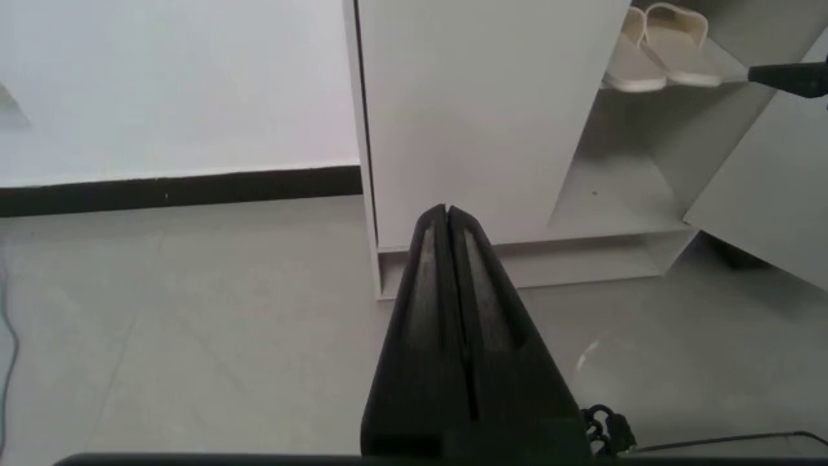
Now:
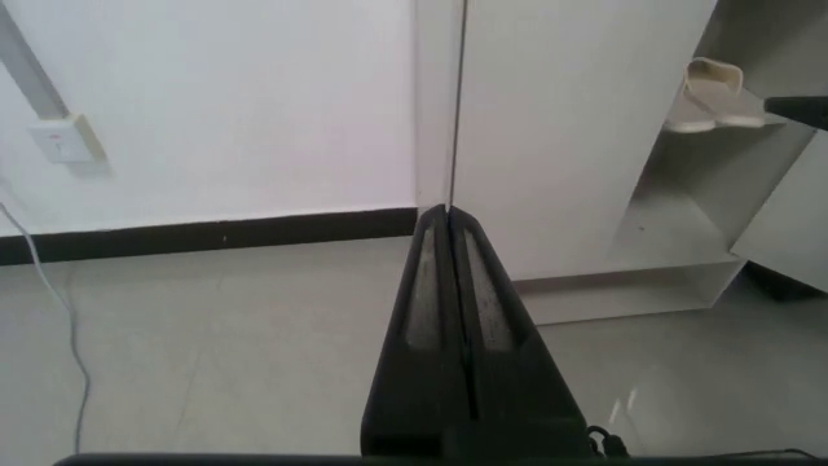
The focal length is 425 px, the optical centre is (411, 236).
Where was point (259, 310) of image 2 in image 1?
[197, 271]
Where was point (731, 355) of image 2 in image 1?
[679, 324]
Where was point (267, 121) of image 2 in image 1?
[192, 70]
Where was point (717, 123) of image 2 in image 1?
[668, 81]
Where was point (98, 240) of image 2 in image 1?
[29, 197]
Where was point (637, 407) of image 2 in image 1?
[575, 376]
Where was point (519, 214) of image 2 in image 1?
[446, 178]
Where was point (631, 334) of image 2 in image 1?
[580, 302]
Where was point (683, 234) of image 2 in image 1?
[638, 200]
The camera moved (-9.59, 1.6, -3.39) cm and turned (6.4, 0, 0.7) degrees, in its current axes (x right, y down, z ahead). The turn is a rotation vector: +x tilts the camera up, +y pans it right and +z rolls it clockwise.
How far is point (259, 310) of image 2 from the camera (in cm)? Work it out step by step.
Match in image 1: (197, 271)
Lens distortion: small
Corrected for the turn = (197, 271) rotated by (-6.4, 0, -0.7) degrees = (194, 322)
Disparity in x = 194 - 259 = -65 px
Pixels from centre = 194 - 411 = -217 px
Depth = (focal length · move right - pixels from centre · move ahead) / disparity = (425 · (-9.59) - (-217) · (-3.39)) / (-65) = (-4075.75 - 735.63) / (-65) = -4811.38 / (-65) = 74.0 cm
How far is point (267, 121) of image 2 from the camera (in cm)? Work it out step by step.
Match in image 1: (192, 70)
Lens distortion: small
Corrected for the turn = (192, 70) rotated by (-6.4, 0, -0.7) degrees = (198, 125)
Disparity in x = 198 - 267 = -69 px
Pixels from centre = 198 - 411 = -213 px
Depth = (focal length · move right - pixels from centre · move ahead) / disparity = (425 · (-9.59) - (-213) · (-3.39)) / (-69) = (-4075.75 - 722.07) / (-69) = -4797.82 / (-69) = 69.5 cm
